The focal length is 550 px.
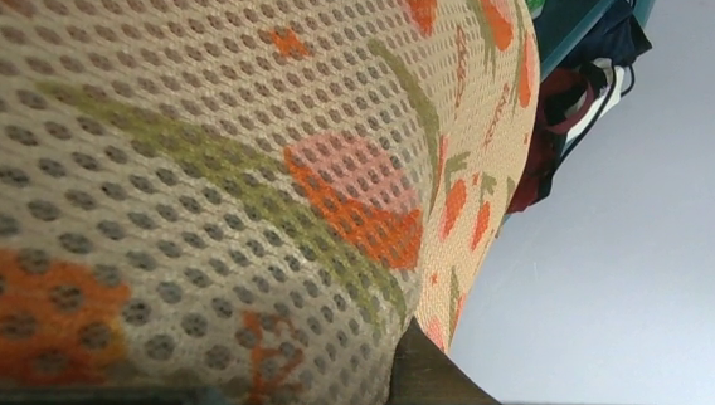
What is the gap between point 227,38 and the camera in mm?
75

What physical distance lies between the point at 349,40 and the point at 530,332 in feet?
2.235

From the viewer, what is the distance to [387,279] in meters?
0.081

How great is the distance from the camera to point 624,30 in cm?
53.6

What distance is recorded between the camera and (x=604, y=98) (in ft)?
1.718

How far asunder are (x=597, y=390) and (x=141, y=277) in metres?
0.717

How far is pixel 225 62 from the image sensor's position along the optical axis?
74mm

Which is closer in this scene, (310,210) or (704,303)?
(310,210)

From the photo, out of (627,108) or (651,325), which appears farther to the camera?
(627,108)

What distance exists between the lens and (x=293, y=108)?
0.079 metres

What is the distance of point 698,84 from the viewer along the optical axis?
0.668m

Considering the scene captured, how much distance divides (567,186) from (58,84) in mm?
725

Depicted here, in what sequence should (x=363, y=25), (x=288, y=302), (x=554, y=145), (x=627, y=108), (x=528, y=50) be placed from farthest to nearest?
(x=627, y=108)
(x=554, y=145)
(x=528, y=50)
(x=363, y=25)
(x=288, y=302)

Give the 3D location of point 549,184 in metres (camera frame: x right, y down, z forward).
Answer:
(0.194, -0.018, 0.538)

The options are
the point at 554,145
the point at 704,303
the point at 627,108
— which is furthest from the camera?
the point at 627,108

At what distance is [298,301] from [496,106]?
0.120 meters

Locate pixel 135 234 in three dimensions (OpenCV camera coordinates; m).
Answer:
(-0.023, 0.003, 0.057)

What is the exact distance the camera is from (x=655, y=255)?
65.3 cm

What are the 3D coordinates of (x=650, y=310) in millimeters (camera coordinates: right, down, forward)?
(364, 133, 644)

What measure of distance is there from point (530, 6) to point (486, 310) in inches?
16.51

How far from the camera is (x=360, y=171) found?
84 mm

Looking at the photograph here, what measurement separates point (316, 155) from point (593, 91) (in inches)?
19.79

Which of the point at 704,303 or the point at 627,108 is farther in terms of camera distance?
the point at 627,108
